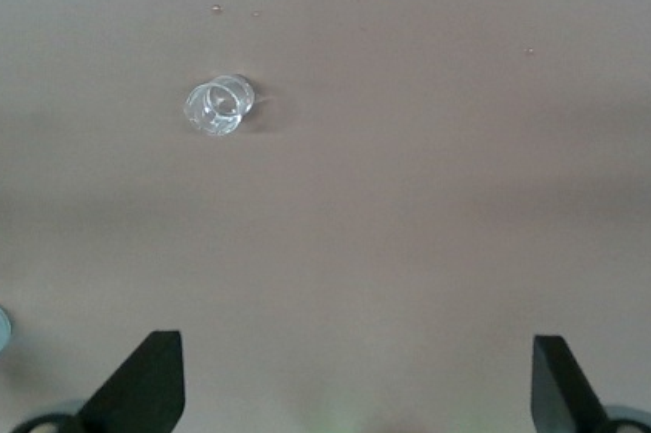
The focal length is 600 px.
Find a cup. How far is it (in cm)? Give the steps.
Pixel: (216, 107)
Edges: (197, 127), (245, 79)
Size in the image = √((245 − 197)² + (127 − 79)²) = 68 px
True size ≈ 6.4 cm
Distance from the camera = focal length × true size ÷ size in the image = 600 × 6.4 ÷ 68 = 56.5 cm
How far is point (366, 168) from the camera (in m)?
0.609
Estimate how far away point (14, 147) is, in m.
0.605
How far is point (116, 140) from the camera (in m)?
0.602
